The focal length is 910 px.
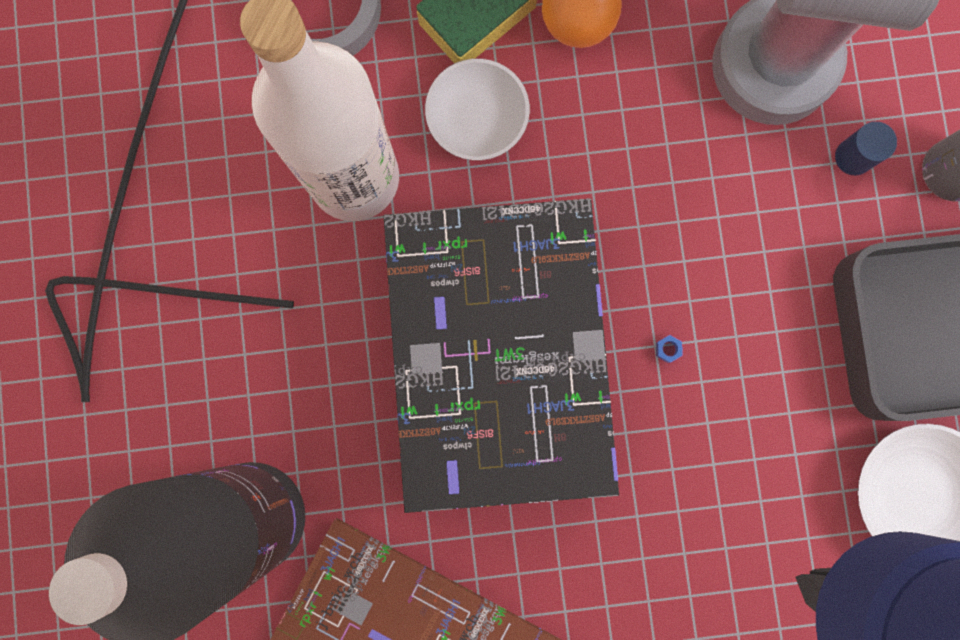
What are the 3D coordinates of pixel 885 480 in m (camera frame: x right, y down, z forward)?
(0.324, 0.128, 0.730)

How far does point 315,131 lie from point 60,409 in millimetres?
359

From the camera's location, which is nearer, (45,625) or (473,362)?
(473,362)

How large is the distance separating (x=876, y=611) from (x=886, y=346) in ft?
1.42

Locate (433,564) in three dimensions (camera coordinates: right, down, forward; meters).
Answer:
(-0.037, 0.195, 0.728)

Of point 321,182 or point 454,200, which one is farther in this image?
point 454,200

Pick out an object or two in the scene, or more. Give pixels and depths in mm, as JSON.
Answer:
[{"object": "bottle", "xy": [176, 550], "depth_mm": 475}, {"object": "bowl", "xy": [913, 483], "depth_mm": 730}]

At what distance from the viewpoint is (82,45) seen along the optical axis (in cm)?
77.4

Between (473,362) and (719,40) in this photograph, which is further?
(719,40)

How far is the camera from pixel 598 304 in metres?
0.68

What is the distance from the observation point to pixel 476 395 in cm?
67.7

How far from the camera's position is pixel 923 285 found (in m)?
0.75

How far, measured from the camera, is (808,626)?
0.72 m

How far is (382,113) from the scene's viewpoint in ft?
2.52

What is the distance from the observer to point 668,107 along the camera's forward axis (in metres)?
0.77

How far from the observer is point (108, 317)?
750mm

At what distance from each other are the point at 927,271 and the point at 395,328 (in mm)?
437

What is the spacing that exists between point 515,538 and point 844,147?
41.3 centimetres
